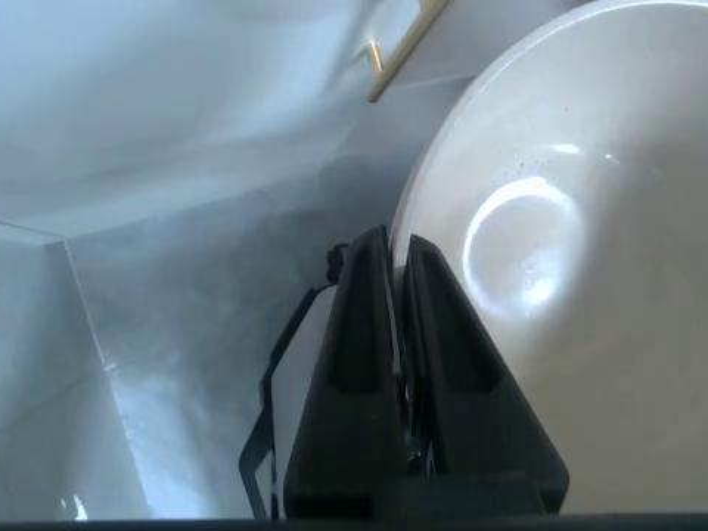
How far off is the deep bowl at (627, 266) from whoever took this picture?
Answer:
It's 6.5 inches away.
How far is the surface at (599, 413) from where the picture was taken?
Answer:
The depth is 6.1 inches.
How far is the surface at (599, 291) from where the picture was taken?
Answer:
That's 6.6 inches.
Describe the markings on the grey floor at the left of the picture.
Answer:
The floor has thin, straight, pale lines where its tiles meet.
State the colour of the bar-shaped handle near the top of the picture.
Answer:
The handle is gold.
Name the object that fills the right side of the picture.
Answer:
It is a large, round bowl.
